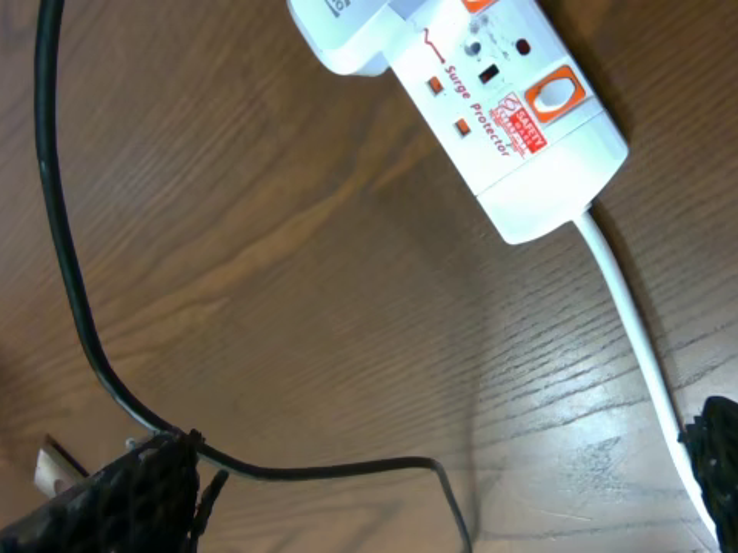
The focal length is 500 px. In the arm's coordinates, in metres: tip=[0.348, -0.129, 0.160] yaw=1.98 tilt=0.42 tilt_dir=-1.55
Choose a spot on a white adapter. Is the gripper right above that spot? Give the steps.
White adapter: pixel (480, 60)
Going straight down, the gripper lands at: (560, 259)
Gap right in the picture: about -0.036 m
Gap up in the picture: about 0.090 m
Picture right, in the arm's axes = (cos(yaw), sin(yaw)) = (cos(1.98), sin(1.98)) = (-0.398, 0.917)
Picture up, in the arm's axes = (-sin(yaw), cos(yaw)) = (-0.917, -0.398)
Move = gap right * picture right + gap up * picture up = -0.036 * (-0.398, 0.917) + 0.090 * (-0.917, -0.398) = (-0.068, -0.069) m
New position = tip + move = (0.348, -0.129) + (-0.068, -0.069) = (0.280, -0.198) m
Distance to move = sqrt((-0.068)^2 + (-0.069)^2) = 0.097 m
Lined up (within 0.02 m)? 0.097 >= 0.02, so no
